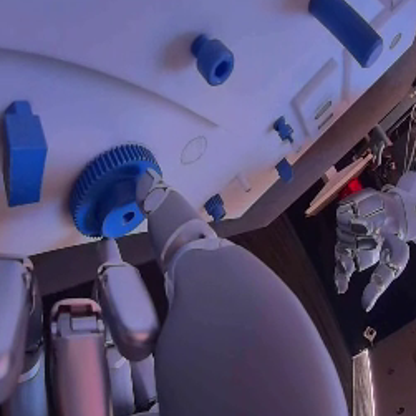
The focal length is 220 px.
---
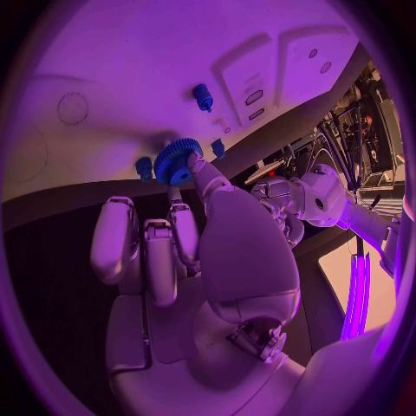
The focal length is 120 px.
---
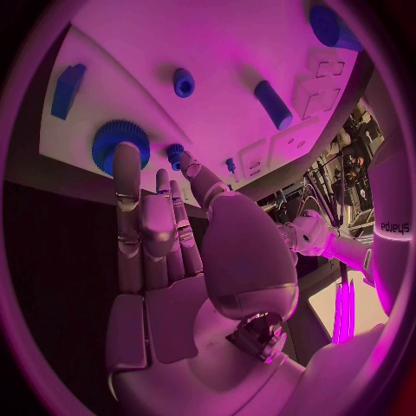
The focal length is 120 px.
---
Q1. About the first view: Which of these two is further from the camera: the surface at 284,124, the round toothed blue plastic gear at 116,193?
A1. The surface at 284,124.

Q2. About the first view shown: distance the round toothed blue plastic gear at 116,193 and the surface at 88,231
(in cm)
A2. 3.0 cm.

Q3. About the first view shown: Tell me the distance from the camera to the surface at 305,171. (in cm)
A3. 49.1 cm.

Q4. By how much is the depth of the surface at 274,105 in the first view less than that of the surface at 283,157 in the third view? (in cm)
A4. 4.5 cm.

